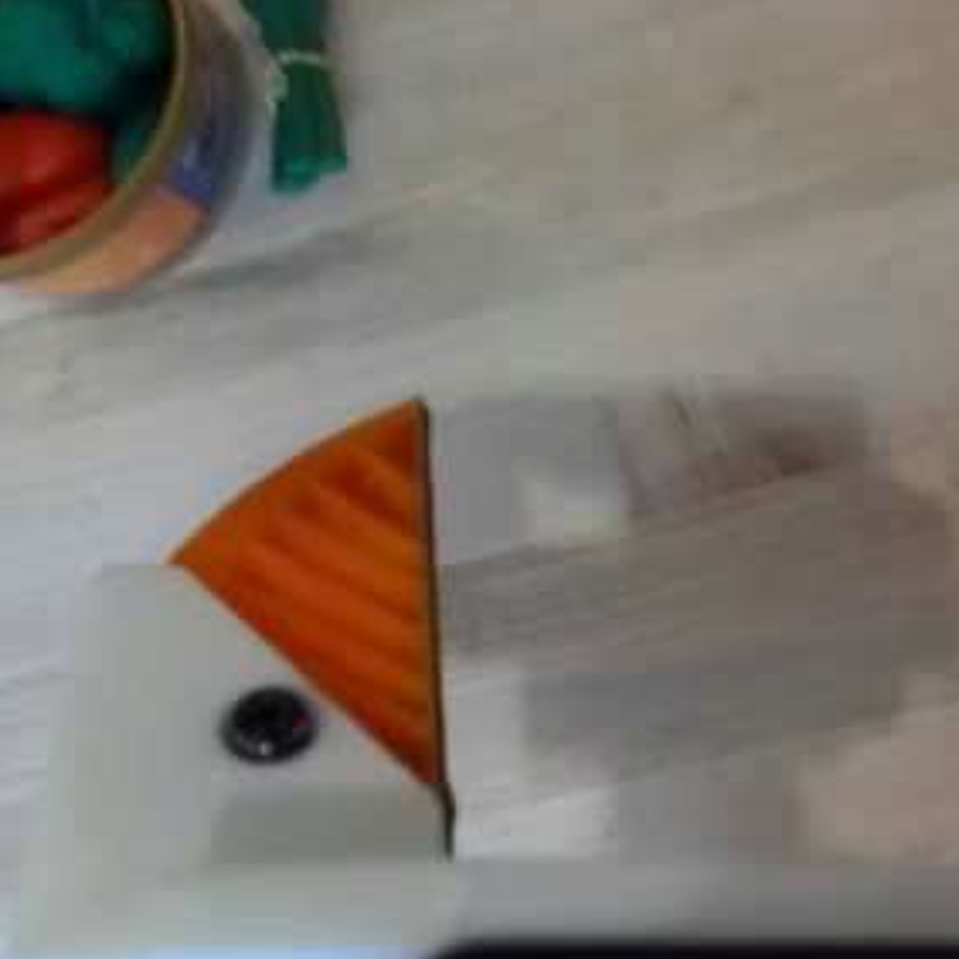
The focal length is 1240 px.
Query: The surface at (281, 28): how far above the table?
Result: 22 mm
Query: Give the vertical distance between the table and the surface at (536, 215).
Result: 0 mm
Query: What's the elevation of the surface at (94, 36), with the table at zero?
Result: 65 mm
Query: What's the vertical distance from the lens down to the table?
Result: 459 mm
